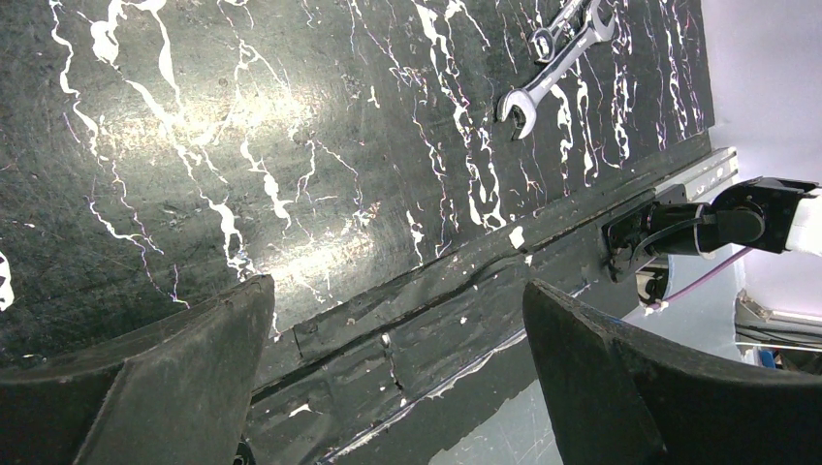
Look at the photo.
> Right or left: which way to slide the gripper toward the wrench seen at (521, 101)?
Right.
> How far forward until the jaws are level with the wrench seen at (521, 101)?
25.8 cm.
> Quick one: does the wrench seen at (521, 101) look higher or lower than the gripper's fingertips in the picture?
Higher.
